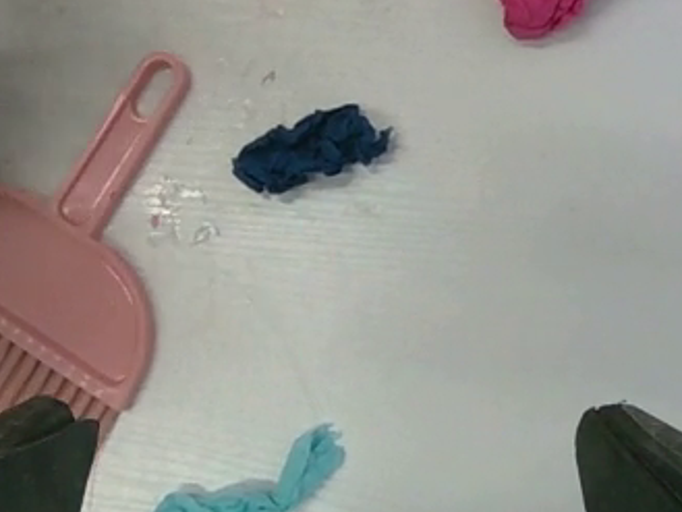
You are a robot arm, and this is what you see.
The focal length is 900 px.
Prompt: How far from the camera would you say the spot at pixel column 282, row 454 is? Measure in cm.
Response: Depth: 35.6 cm.

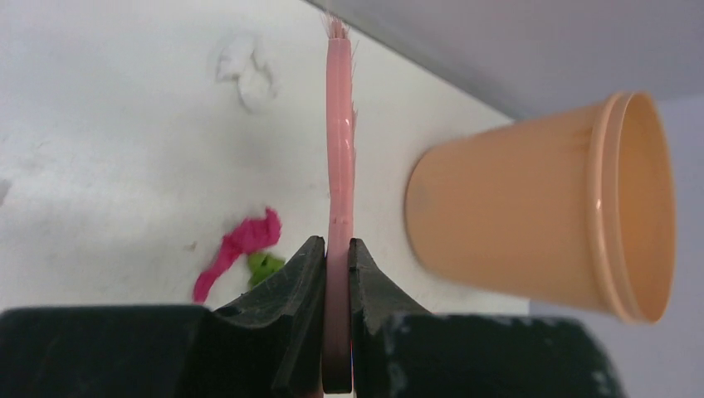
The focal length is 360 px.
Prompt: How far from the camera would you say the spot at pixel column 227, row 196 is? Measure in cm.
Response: Depth: 33.7 cm.

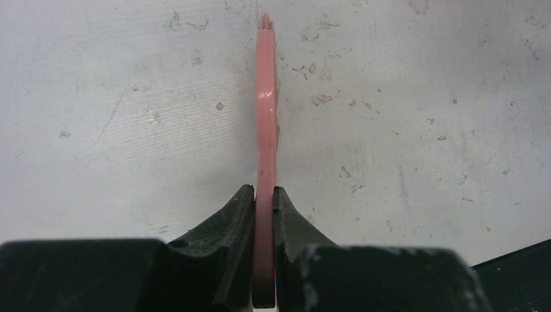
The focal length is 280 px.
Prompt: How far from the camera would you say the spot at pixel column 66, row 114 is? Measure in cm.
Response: Depth: 24.3 cm.

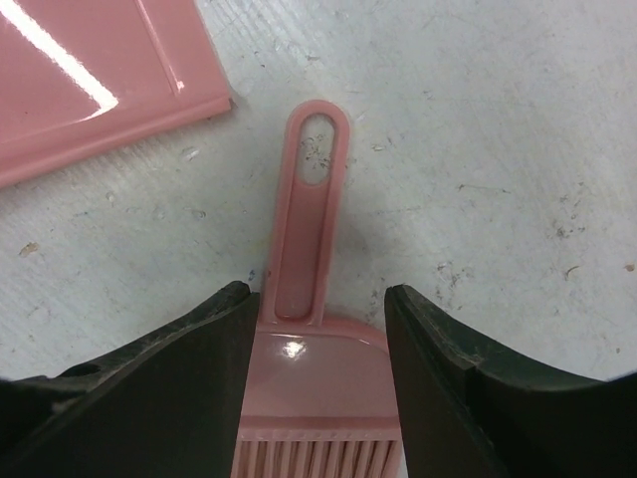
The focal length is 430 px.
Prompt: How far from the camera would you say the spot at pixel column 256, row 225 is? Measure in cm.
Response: Depth: 15.4 cm.

